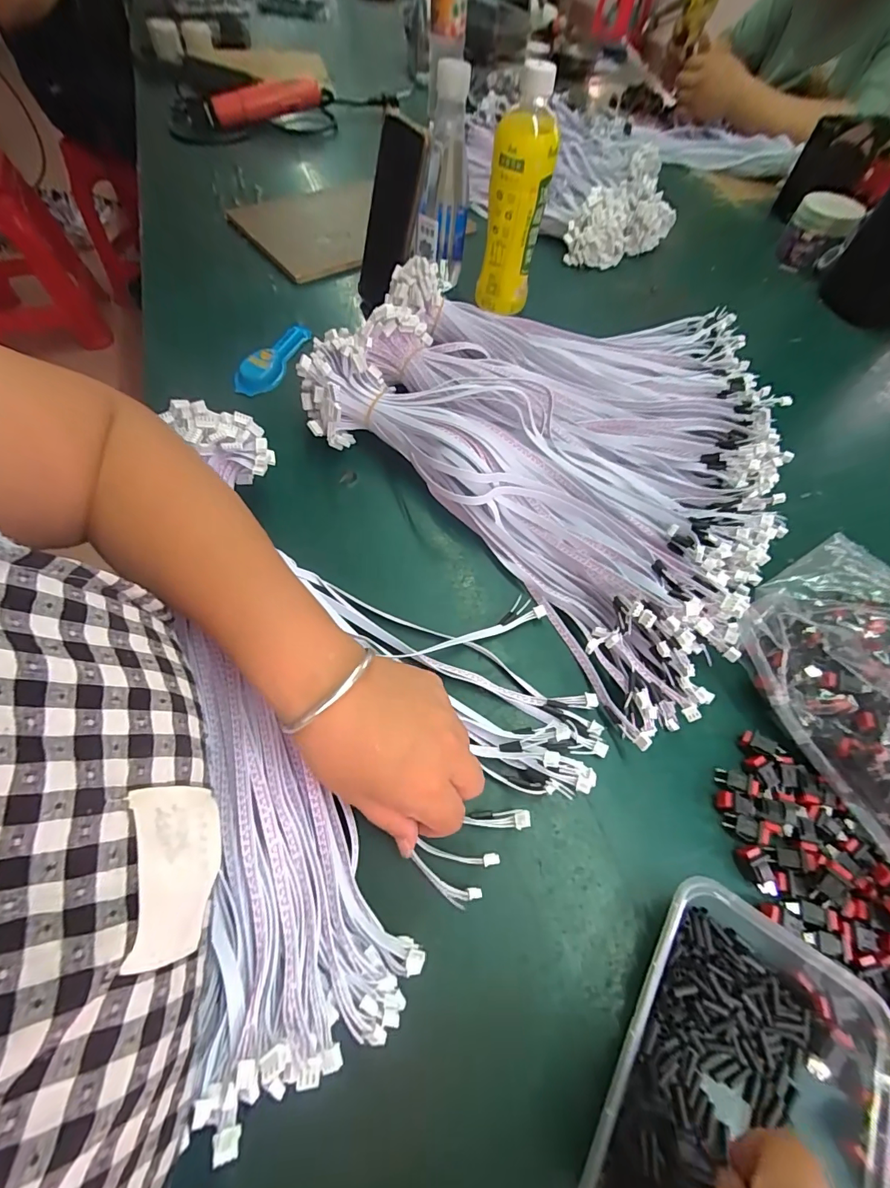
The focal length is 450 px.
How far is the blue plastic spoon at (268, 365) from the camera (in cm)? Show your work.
Edges: (234, 388), (312, 336)
True size parallel to the image plane ≈ 10.4 cm
Apparent size = √((312 − 234)² + (388 − 336)²) = 94 px
Distance = focal length × true size / apparent size = 450 × 10.4 / 94 = 49.8 cm
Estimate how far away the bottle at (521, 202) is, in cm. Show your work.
Edges: (537, 59), (505, 314)
True size parallel to the image plane ≈ 28.7 cm
Apparent size = √((537 − 505)² + (314 − 59)²) = 257 px
Distance = focal length × true size / apparent size = 450 × 28.7 / 257 = 50.3 cm
